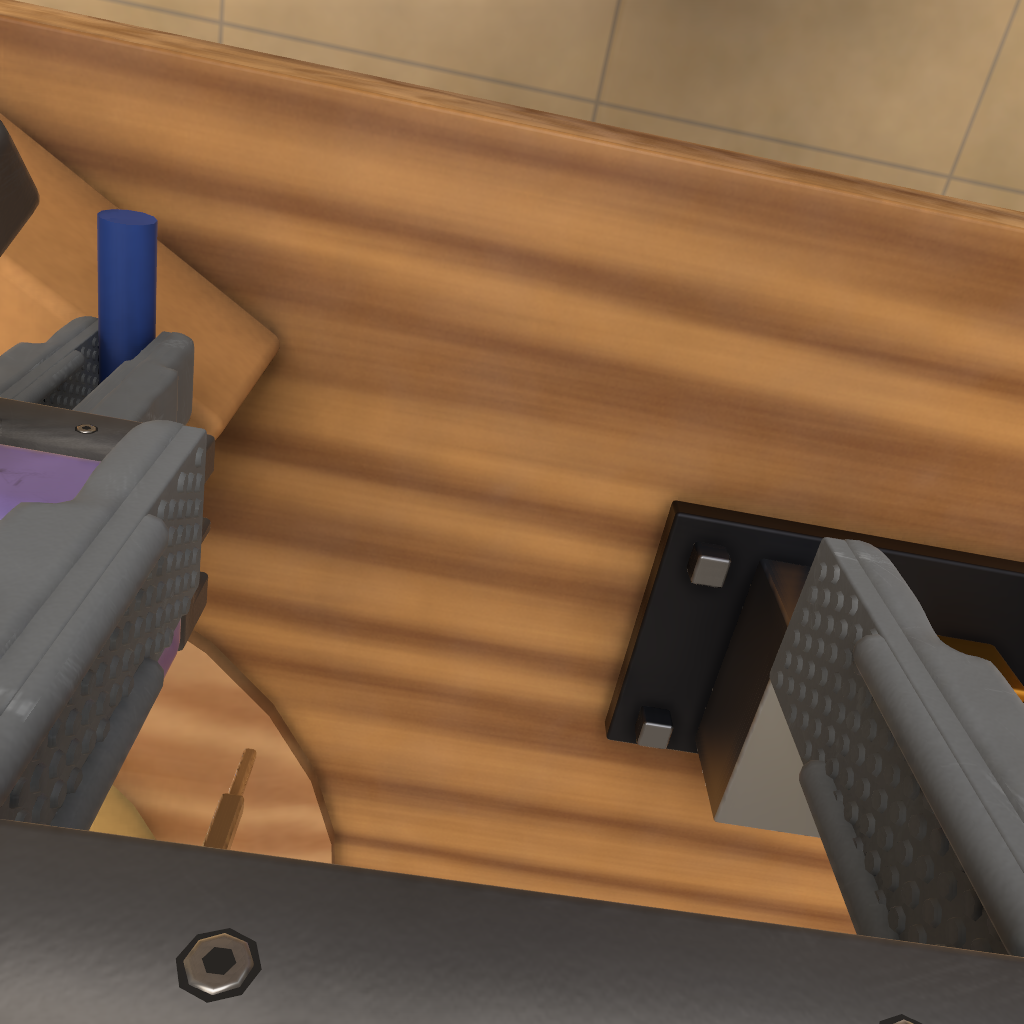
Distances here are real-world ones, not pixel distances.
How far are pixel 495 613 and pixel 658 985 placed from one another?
434 mm

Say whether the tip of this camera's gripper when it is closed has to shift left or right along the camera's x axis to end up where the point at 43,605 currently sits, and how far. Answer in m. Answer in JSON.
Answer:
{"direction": "left", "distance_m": 0.047}

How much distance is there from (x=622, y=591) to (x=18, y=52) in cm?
34.8

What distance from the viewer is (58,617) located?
0.320ft

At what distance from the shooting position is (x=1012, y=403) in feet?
1.44

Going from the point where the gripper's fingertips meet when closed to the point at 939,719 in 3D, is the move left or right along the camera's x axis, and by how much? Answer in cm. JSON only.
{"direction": "right", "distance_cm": 5.0}

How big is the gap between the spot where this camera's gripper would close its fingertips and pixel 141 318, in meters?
0.18

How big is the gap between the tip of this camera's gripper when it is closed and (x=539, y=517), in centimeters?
31.5

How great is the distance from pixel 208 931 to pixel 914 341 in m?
0.43

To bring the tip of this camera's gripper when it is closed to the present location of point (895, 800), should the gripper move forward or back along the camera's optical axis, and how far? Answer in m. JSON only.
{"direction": "back", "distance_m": 0.036}

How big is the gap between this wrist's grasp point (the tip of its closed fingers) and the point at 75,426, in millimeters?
115

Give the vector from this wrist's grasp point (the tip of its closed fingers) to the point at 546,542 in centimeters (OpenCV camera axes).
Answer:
(1.8, 0.7, 32.1)

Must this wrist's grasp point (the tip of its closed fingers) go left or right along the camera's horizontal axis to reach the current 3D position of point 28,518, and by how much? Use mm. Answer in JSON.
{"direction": "left", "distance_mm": 55}

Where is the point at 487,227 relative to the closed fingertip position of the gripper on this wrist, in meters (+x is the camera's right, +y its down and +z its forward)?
(-0.009, -0.126, 0.250)

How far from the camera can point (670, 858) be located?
1.887 ft

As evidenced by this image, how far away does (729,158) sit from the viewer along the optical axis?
42.1cm

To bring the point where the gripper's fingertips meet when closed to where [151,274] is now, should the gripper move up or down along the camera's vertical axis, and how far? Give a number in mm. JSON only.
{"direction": "up", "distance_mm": 77}

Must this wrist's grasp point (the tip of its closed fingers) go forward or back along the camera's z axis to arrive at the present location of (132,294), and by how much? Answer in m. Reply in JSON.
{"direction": "forward", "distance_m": 0.125}

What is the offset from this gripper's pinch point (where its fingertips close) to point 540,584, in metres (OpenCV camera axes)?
(0.015, 0.029, 0.332)

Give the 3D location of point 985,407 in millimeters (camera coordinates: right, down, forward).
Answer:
(215, -47, 439)
